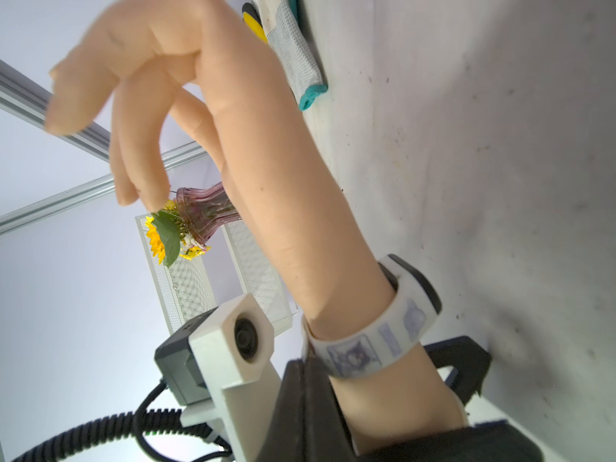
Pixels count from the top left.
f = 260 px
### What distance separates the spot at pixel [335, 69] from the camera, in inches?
6.7

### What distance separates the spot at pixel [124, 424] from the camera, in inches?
5.2

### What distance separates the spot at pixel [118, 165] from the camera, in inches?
4.5

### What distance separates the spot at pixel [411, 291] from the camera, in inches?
3.5

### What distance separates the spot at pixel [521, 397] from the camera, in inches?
4.4

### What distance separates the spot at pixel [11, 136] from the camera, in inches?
17.3

